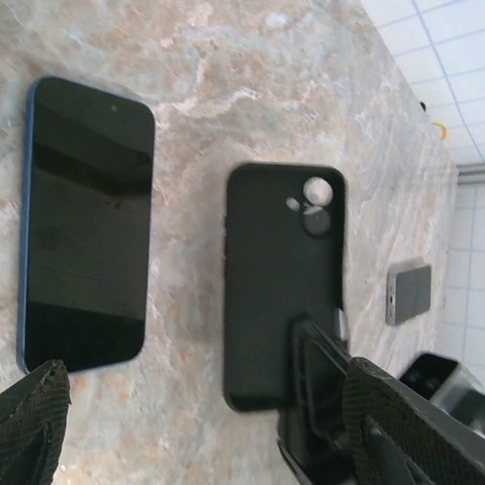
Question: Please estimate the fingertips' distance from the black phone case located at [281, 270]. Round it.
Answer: 0.15 m

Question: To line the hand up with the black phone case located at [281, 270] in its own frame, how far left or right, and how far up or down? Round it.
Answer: right 0.05 m and down 0.05 m

